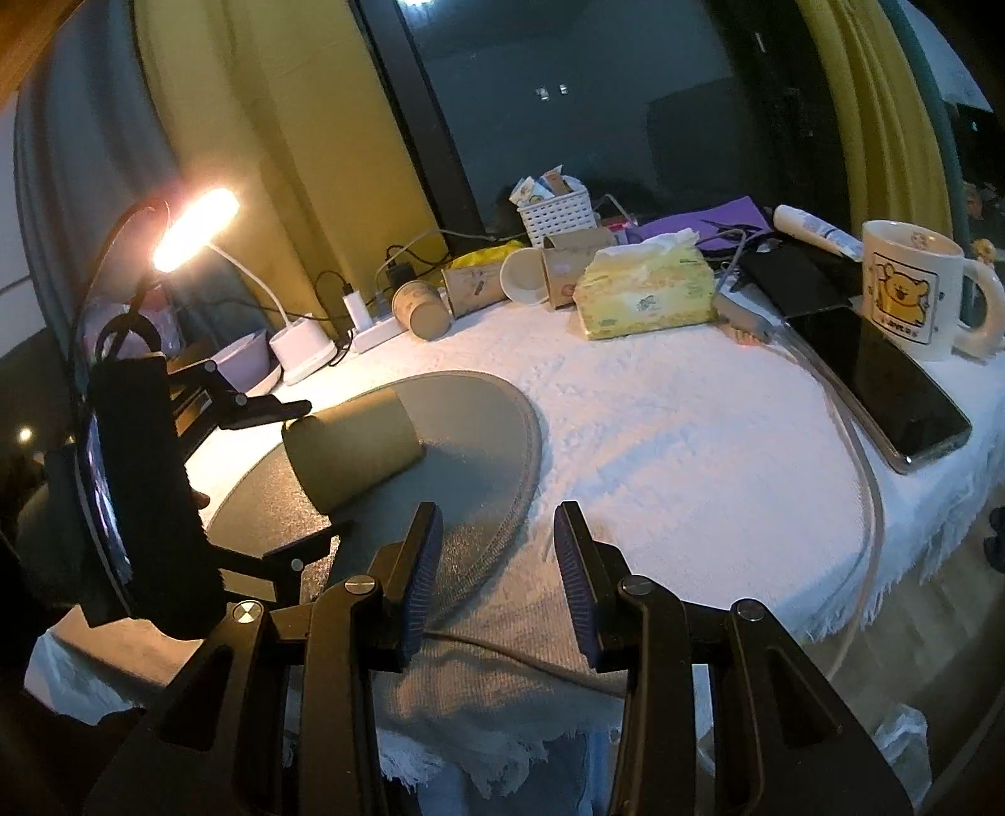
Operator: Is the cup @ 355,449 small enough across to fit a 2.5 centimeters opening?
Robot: No.
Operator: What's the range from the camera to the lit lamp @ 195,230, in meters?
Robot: It's about 0.357 meters away.
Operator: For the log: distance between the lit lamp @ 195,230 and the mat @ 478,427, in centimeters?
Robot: 47.6 centimeters
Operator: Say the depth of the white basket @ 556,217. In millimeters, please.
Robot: Approximately 477 millimeters.
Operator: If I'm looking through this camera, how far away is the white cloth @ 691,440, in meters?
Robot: Estimated at 0.194 meters.
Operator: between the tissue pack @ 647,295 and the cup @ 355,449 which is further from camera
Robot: Farther: the tissue pack
